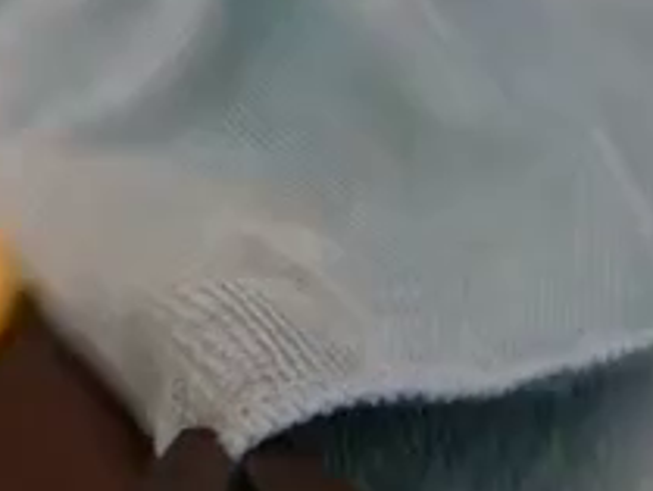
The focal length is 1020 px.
Query: Can you tell me whether the point at [117, 126] or the point at [529, 317] is closer to the camera?
a. the point at [529, 317]
b. the point at [117, 126]
Result: a.
Query: Relative to the camera, is the point at [376, 1] farther off than the point at [282, 229]?
a. No
b. Yes
Result: b.
Query: How much distance separates the camera from the point at [7, 104]?
a. 5.0 in
b. 8.4 in
c. 3.0 in
d. 14.0 in
Result: b.
Query: From the camera, how far is the point at [592, 154]?
a. 5.2 in
b. 7.8 in
Result: b.
Query: how far away is the point at [26, 389] from the camera in this shot
a. 1.7 in
b. 7.5 in
c. 3.6 in
d. 0.8 in
Result: b.
